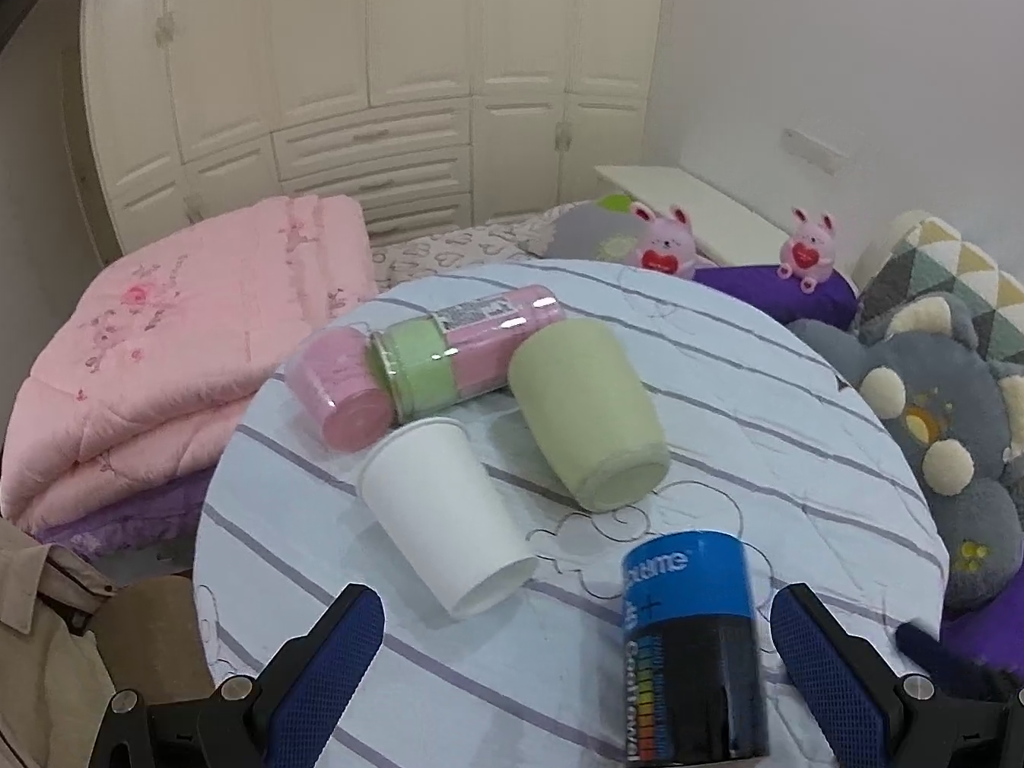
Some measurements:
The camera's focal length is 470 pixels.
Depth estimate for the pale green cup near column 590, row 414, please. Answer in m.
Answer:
Depth: 0.259 m.
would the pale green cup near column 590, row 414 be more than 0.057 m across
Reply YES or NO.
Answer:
YES.
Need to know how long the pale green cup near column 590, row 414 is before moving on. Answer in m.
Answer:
Somewhere around 0.118 m.
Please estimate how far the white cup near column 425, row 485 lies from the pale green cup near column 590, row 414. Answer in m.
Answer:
Around 0.098 m.
